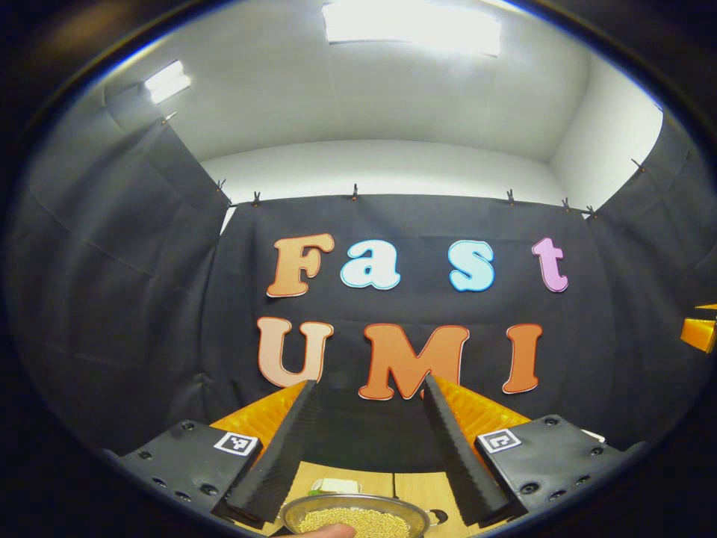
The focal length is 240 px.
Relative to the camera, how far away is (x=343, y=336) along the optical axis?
0.51 m

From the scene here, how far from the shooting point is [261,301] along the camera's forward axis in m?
0.57

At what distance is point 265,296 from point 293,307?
8.6cm

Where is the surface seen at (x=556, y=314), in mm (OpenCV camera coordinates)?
(499, 128, 438)

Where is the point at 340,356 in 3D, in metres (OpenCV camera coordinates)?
(-0.041, 0.220, 0.494)

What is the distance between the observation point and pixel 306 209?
637 millimetres

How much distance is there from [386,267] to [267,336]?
0.35 meters

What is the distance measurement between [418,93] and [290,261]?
1024mm

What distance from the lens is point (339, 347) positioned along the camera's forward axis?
1.650ft

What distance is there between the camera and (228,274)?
590 mm

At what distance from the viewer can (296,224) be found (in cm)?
62.9

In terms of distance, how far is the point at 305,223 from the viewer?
2.056ft

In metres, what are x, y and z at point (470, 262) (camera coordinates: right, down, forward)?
(0.270, -0.018, 0.529)

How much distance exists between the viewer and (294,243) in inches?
23.99

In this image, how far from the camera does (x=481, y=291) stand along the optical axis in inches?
19.72
